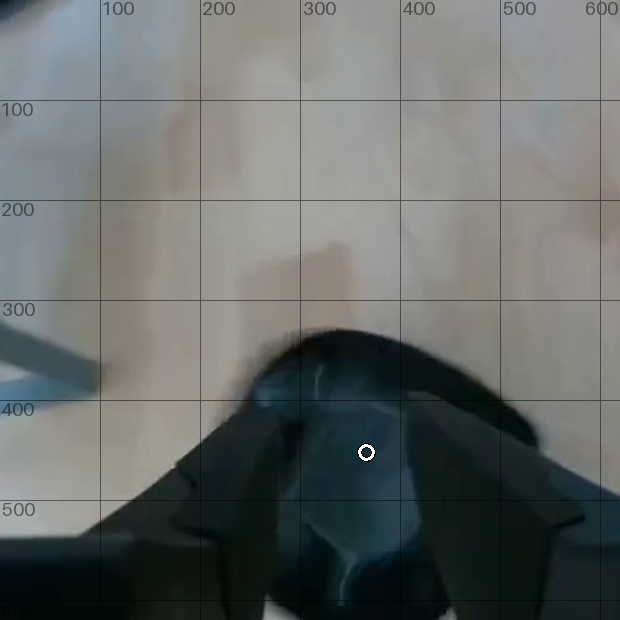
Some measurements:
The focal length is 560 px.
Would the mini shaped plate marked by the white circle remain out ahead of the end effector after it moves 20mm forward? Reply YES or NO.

YES

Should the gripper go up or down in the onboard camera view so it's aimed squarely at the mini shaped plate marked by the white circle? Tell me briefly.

Down from the camera's view.

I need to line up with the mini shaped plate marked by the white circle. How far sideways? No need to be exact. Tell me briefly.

13mm to the right, approximately.

